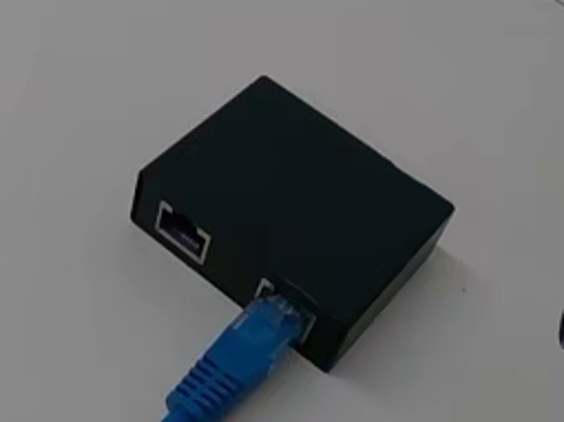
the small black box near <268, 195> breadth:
56 mm
